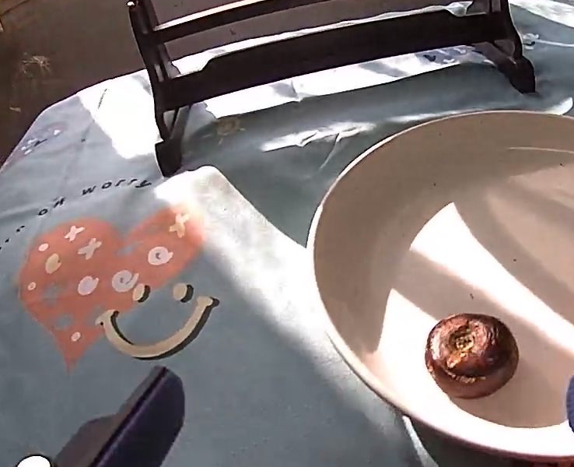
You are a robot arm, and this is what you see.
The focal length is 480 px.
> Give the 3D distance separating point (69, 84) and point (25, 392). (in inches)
37.4
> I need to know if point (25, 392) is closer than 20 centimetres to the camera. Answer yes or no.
no
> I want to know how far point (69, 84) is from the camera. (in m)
1.021
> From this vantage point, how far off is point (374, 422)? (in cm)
21.0
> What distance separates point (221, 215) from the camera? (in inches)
13.7
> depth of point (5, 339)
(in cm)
29.5
